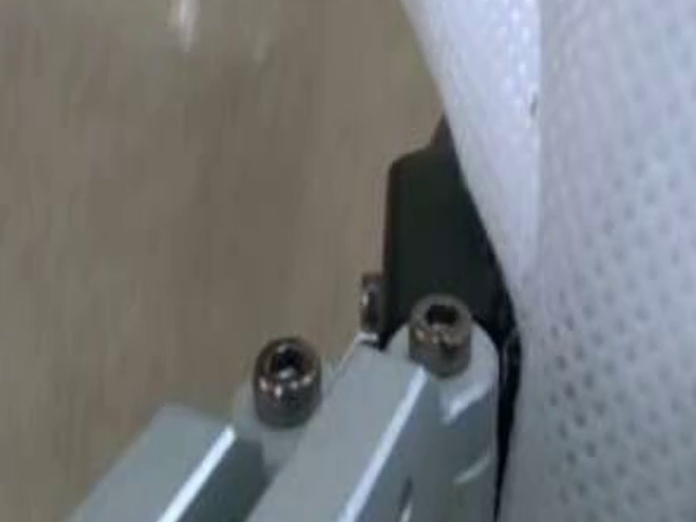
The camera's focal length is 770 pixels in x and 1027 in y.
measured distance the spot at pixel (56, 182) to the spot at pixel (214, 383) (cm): 12
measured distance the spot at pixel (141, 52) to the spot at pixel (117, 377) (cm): 15
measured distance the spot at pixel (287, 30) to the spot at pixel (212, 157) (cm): 8
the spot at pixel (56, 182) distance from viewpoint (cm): 44
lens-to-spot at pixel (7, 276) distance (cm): 42
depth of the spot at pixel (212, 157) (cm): 44
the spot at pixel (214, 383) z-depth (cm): 41
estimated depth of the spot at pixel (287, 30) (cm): 47
